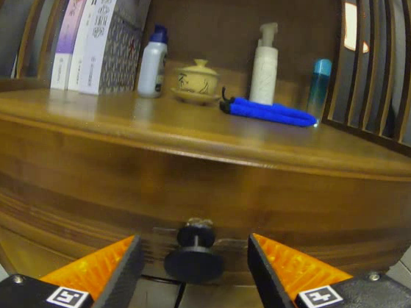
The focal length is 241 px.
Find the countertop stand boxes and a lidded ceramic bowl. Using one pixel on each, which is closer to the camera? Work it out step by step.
Countertop stand boxes: at (99, 32), depth ≈ 29.2 cm
Lidded ceramic bowl: at (198, 81), depth ≈ 37.3 cm
Compare the depths: 29.2 < 37.3
Answer: countertop stand boxes
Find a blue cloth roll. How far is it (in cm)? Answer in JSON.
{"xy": [270, 112], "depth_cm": 33.9}
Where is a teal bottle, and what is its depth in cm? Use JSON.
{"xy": [319, 84], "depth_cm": 39.6}
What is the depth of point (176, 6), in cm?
45.1
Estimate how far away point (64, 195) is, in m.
0.166
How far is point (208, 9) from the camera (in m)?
0.452
